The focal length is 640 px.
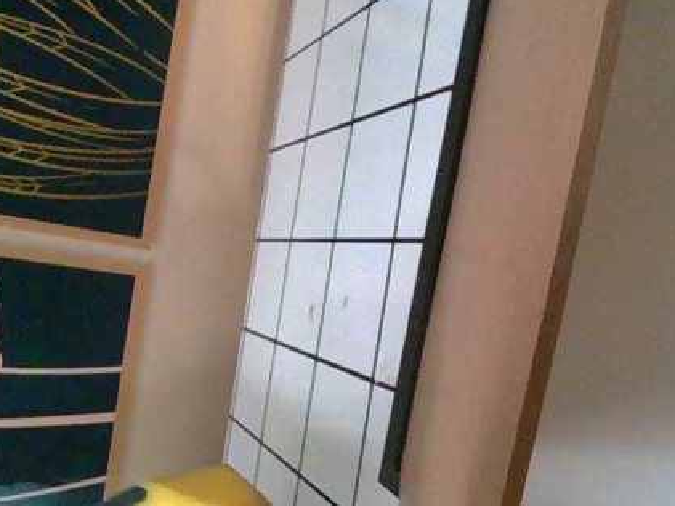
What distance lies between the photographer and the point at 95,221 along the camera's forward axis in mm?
721

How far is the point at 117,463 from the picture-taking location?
725 millimetres

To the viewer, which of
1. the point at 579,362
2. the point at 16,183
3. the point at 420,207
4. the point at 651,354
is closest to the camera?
the point at 651,354

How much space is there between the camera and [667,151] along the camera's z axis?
251 mm

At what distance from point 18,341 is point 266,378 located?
0.27 m

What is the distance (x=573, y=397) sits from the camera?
271 millimetres

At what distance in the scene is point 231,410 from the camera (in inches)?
28.02

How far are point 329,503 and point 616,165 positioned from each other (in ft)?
1.07

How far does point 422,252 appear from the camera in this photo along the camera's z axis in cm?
38.9

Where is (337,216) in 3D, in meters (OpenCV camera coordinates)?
(0.001, -0.029, 0.537)

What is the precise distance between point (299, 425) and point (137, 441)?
283mm

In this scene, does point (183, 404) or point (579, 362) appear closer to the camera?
point (579, 362)

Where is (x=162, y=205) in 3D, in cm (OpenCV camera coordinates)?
(-19.6, -5.2, 74.8)

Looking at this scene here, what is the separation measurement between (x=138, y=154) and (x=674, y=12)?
1.967ft

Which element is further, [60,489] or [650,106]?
[60,489]

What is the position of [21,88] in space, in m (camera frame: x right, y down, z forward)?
(-0.322, -0.167, 0.698)

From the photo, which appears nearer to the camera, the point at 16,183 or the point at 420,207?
the point at 420,207

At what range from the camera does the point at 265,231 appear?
696mm

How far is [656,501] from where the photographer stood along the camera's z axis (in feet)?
0.74

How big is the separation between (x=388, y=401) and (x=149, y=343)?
406 millimetres

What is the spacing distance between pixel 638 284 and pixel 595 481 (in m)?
0.09

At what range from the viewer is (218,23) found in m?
0.78

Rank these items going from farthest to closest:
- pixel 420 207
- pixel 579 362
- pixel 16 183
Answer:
1. pixel 16 183
2. pixel 420 207
3. pixel 579 362
